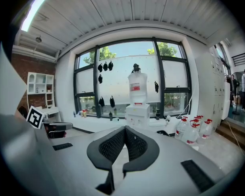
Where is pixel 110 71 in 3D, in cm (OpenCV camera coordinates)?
(-30.7, -70.7, 150.2)

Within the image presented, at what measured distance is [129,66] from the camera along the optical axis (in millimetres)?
1402

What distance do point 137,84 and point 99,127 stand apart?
128.5cm

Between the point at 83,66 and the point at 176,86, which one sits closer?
the point at 176,86

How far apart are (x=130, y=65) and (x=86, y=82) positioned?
1347 millimetres

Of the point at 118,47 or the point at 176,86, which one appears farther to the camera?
the point at 118,47

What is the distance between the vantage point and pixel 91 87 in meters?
1.603

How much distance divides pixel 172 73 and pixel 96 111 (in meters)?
2.251

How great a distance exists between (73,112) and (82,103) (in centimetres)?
40.2

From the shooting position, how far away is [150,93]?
1.358m

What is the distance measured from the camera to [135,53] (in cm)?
135.2

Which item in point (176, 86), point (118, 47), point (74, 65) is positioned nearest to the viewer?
point (176, 86)

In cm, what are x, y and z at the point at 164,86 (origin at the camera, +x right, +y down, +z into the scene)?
(97.3, -26.5, 120.6)

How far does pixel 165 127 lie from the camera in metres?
1.021

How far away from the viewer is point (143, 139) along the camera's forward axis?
65 millimetres

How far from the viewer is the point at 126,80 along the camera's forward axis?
1.446 m

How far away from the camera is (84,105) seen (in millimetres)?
1789
